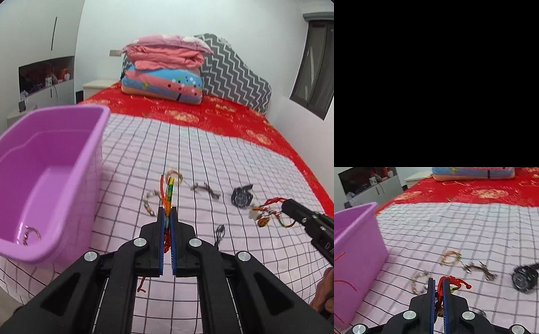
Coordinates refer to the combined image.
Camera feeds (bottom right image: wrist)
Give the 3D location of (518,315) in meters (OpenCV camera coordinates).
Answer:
(0.171, 0.138, 0.282)

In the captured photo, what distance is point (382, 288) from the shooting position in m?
0.418

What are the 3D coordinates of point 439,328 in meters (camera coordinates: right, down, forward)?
(0.006, 0.161, 0.300)

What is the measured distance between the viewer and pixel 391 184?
228.1 centimetres

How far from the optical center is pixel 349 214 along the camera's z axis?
1.608 feet

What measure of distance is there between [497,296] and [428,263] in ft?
0.725

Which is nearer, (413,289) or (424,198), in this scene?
(413,289)

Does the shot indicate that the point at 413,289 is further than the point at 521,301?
Yes

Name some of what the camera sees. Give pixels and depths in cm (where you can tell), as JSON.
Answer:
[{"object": "red knotted charm", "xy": [454, 280]}, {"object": "black watch", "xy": [524, 277], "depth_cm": 31.2}, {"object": "yellow cord bracelet", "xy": [451, 257]}, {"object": "brown leather bracelet", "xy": [477, 269]}]

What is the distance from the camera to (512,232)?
51.2cm

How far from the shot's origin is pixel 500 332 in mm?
67

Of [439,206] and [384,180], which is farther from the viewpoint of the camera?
[384,180]

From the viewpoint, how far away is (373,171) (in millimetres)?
2182

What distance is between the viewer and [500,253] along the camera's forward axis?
17.54 inches

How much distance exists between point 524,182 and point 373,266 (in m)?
1.112

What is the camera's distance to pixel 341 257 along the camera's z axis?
31.1 centimetres

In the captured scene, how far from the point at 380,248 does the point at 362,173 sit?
2.184 m

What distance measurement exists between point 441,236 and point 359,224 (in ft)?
0.989
